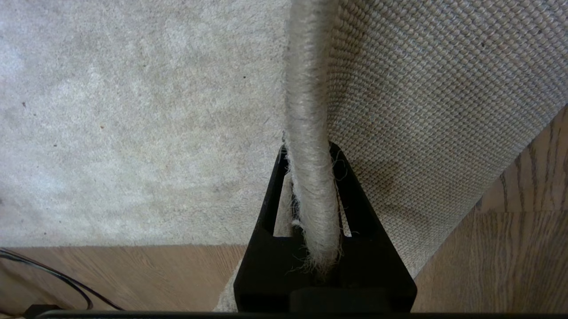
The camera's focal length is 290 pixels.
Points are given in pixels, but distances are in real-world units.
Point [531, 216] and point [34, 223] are 71.4 cm apart.
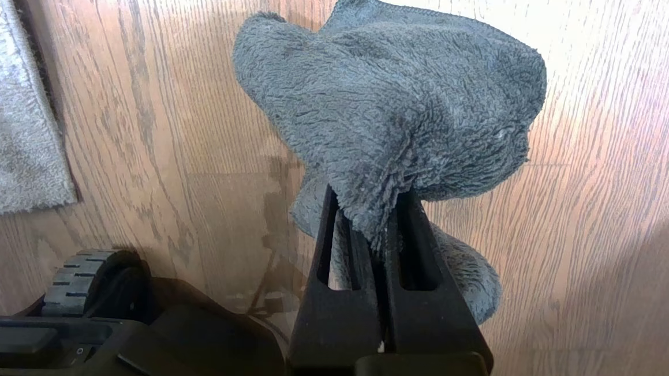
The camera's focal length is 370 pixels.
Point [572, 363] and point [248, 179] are 55.9 cm apart.
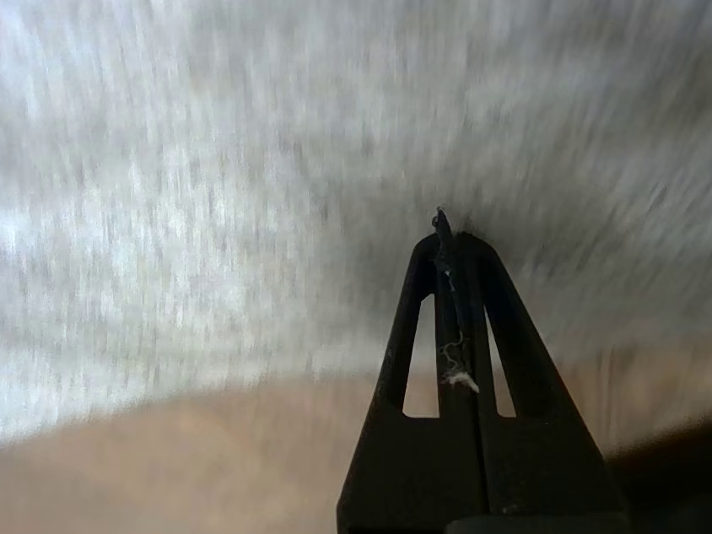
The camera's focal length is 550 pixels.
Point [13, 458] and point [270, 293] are 18.4 cm apart.
